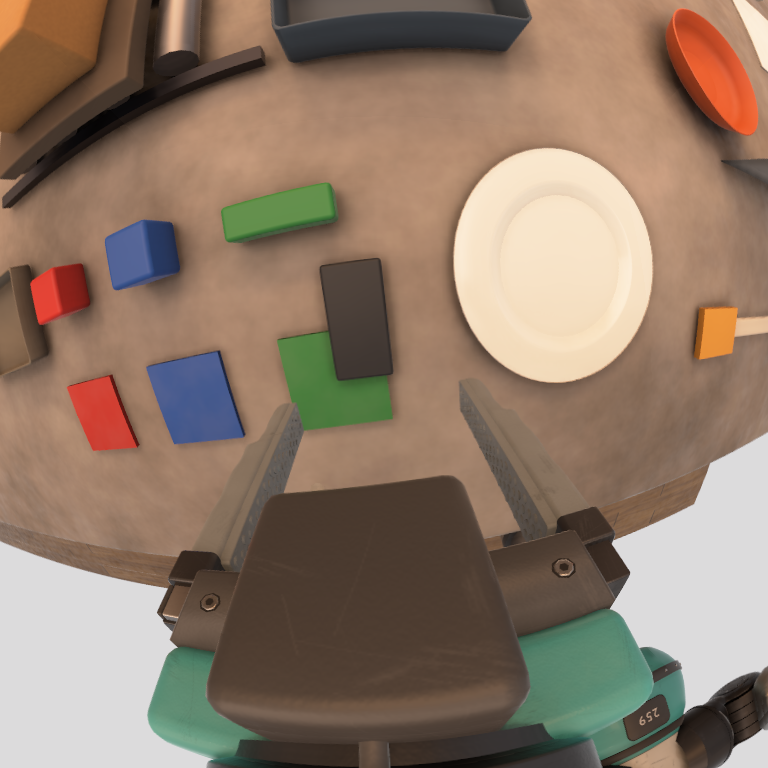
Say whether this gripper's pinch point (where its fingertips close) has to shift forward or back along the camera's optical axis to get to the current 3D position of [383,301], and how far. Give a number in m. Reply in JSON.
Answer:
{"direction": "forward", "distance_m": 0.100}

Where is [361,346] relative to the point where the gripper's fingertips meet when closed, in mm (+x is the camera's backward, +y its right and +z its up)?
(-113, -16, 42)

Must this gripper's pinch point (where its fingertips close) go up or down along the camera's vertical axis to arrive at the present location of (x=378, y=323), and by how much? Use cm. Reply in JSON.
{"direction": "up", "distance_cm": 6.0}

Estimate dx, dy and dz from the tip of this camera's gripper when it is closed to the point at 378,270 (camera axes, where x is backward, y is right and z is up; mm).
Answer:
(-91, -2, 101)

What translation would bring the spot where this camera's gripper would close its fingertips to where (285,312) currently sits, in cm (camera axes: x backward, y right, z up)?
(-11.4, -8.3, 7.3)

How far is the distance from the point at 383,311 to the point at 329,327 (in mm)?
46

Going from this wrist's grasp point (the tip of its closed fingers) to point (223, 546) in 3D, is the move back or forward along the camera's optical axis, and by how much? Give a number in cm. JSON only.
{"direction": "back", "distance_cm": 9.0}

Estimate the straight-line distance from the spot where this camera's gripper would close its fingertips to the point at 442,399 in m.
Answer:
0.159

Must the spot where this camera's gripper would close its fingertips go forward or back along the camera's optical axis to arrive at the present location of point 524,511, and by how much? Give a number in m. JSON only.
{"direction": "back", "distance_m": 0.081}

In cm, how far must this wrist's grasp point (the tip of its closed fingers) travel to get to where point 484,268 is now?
16.5

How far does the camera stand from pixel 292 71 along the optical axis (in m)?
0.200

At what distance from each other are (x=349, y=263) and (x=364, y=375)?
0.095 metres

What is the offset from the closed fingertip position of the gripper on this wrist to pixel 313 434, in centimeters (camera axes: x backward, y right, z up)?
(-15.8, -6.7, -3.8)

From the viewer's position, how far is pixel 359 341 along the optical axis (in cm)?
28.0

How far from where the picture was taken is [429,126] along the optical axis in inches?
8.91

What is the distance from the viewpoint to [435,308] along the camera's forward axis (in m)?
0.285

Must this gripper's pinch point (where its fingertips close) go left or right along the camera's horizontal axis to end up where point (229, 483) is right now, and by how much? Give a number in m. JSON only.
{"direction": "left", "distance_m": 0.051}

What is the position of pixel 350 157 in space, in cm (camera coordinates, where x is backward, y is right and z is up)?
(-23.6, -2.7, 18.5)

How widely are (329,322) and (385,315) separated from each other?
1.81 inches

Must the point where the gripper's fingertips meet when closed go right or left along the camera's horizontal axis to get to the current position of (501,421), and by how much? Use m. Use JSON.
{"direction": "right", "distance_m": 0.046}
